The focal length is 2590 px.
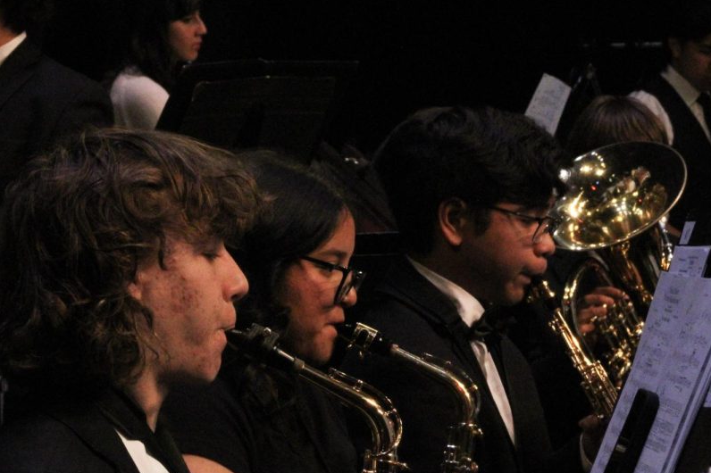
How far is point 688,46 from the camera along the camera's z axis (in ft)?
32.5

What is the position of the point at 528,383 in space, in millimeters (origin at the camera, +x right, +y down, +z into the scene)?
(363, 309, 5430)

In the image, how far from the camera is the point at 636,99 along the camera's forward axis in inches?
361

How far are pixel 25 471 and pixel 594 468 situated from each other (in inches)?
51.7

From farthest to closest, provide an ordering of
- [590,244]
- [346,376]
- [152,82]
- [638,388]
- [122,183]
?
[152,82]
[590,244]
[346,376]
[638,388]
[122,183]

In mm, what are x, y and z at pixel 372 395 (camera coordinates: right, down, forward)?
(29, 276, 4478)

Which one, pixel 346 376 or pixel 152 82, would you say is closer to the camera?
pixel 346 376

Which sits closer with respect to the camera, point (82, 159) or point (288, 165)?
point (82, 159)

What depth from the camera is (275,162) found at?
4.31 meters

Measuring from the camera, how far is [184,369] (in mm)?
3246

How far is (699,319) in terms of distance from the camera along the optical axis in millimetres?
3616

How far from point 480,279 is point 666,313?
1420 millimetres

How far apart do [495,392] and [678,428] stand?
5.35 feet

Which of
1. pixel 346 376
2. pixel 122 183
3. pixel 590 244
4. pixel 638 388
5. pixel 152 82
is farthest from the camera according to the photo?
pixel 152 82

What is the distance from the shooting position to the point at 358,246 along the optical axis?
5.09 metres

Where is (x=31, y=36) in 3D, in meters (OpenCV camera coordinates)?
(-0.95, -0.59, 7.63)

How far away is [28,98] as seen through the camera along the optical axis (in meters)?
7.13

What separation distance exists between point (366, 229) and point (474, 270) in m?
1.15

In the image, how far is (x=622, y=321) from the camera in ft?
21.5

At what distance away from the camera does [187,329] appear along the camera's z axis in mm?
3229

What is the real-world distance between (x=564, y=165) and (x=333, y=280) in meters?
1.51

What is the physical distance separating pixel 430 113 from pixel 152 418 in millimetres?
2196

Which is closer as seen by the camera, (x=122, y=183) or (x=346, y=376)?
(x=122, y=183)
